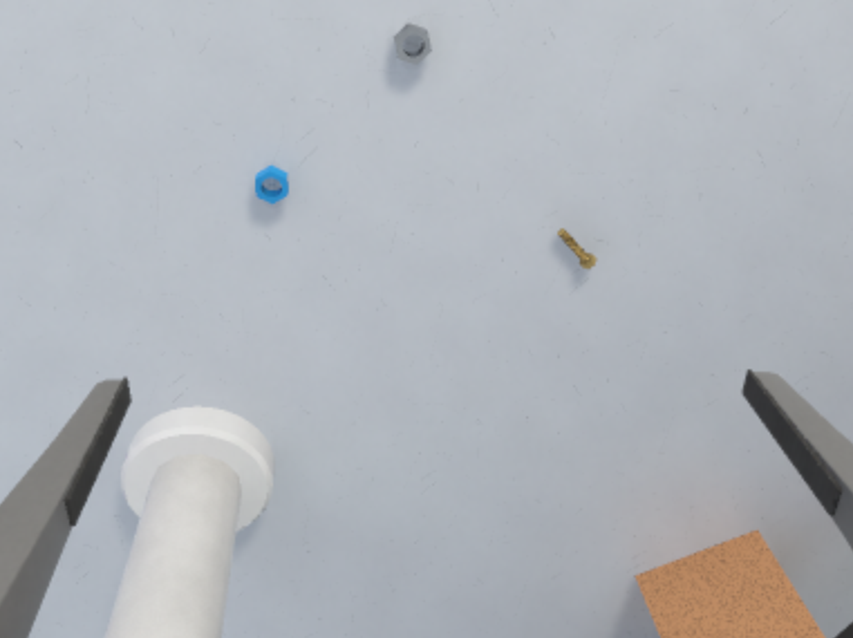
How far away does the nut at [272, 193] sit from the point where this was shot?
approx. 38.4 centimeters
How far away does the nut at [417, 54] sit from the point where this was shot?
approx. 35.4 centimeters
How far away does the bolt sit from the point where this was shot?
approx. 40.5 centimeters
How far away does the surface at [375, 529] sit from the point where this was shot?
approx. 49.5 centimeters
How far away does the surface at [388, 254] sit from the point where this was shot?
approx. 40.7 centimeters
Say whether the bolt is left of the gripper. Answer yes or no.
no
Sideways adjustment for the nut at [272, 193]?
6.1 centimeters to the left
